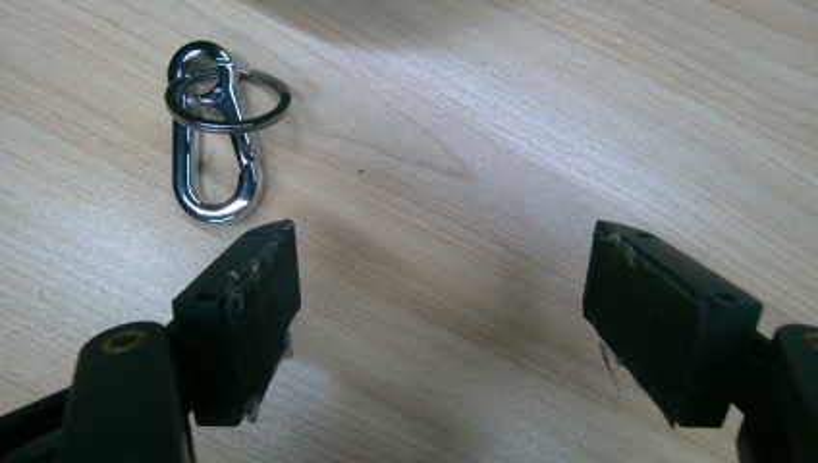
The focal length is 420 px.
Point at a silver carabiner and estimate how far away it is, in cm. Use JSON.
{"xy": [197, 54], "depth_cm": 11.0}
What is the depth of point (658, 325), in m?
0.073
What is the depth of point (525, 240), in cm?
12.0
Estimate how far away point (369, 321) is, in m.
0.116
